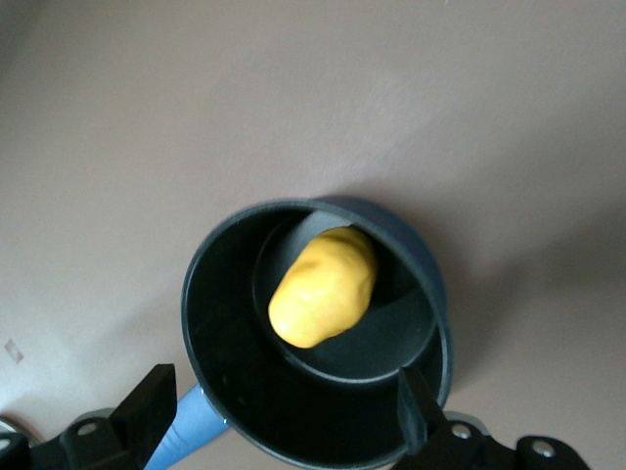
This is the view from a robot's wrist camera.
Depth to the spot at pixel (187, 27), please. Report lengths in millimeters. Answer in a sentence. -> The depth of the spot at pixel (187, 27) is 310 mm.
In this image, which is closer: the spot at pixel (557, 43) or the spot at pixel (197, 22)? Answer in a sentence. -> Weighing the spot at pixel (557, 43) against the spot at pixel (197, 22) for camera distance, the nearer is the spot at pixel (557, 43).
From where the camera stands, is the spot at pixel (64, 272) or the spot at pixel (511, 228) closer? Answer in a sentence. -> Of the spot at pixel (64, 272) and the spot at pixel (511, 228), nearest the camera position is the spot at pixel (511, 228).
What's the depth of the spot at pixel (557, 252) in this frame (millimeters)? Answer in a sentence. -> The distance between the camera and the spot at pixel (557, 252) comes out to 241 mm.
How far away from the viewer does the spot at pixel (122, 299) sit (millimeters)? Answer in a sentence. -> The camera is separated from the spot at pixel (122, 299) by 396 mm.
